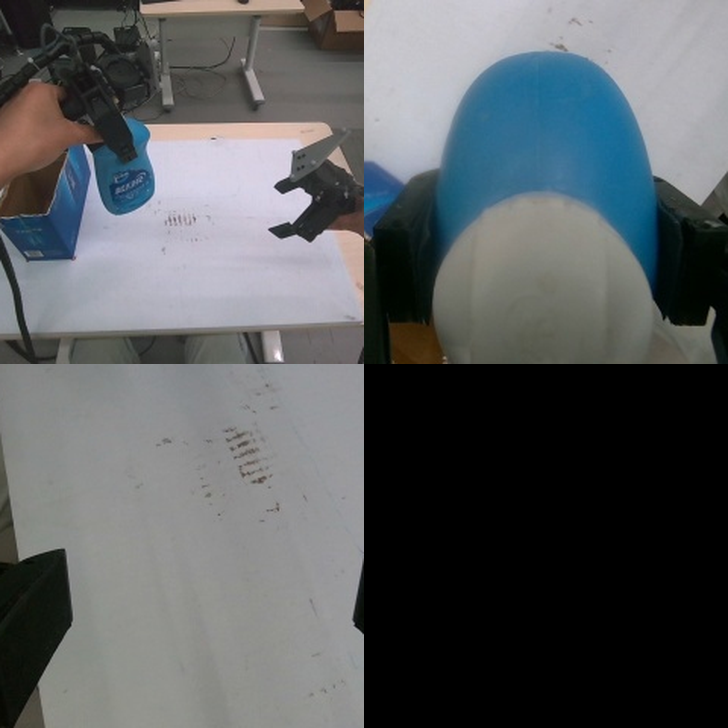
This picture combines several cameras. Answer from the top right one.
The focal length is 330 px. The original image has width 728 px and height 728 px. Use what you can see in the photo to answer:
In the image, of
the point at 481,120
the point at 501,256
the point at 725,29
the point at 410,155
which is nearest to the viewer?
the point at 501,256

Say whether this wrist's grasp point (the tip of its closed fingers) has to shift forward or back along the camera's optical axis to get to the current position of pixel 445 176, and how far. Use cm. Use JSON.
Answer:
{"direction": "back", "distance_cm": 3.3}

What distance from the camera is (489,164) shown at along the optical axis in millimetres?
75

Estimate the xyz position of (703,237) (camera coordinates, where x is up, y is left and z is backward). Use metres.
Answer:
(-0.012, -0.034, -0.077)

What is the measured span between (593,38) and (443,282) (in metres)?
0.396

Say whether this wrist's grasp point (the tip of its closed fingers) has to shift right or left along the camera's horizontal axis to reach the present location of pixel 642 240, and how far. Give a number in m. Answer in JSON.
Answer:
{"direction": "right", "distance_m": 0.028}

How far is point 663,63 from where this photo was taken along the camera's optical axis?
39.6 centimetres

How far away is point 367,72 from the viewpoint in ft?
1.414

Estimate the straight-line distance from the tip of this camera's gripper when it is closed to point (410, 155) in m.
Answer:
0.372

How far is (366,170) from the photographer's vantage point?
0.400m

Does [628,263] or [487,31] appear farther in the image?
[487,31]

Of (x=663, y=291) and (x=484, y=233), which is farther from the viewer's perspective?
(x=663, y=291)

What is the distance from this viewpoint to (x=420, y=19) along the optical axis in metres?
0.417

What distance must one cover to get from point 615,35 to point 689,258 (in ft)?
1.227

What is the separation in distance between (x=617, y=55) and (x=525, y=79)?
0.350 meters

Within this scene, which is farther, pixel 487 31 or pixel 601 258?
pixel 487 31

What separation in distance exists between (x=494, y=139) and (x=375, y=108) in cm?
43.4

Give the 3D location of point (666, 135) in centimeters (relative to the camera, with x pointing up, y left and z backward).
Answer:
(5.4, -13.8, -40.3)

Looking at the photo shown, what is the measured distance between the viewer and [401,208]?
0.077m

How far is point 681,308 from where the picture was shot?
0.083 meters

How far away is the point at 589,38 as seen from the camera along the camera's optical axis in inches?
15.78

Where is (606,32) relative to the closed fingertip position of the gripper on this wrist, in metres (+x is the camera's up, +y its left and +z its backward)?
(0.183, -0.075, -0.285)

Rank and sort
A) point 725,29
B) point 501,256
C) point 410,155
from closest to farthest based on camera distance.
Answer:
point 501,256
point 725,29
point 410,155

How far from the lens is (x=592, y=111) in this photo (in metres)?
0.082

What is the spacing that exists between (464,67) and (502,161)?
0.385 m

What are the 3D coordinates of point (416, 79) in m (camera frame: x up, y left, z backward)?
(0.138, 0.175, -0.425)

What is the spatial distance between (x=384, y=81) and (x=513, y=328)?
1.515ft
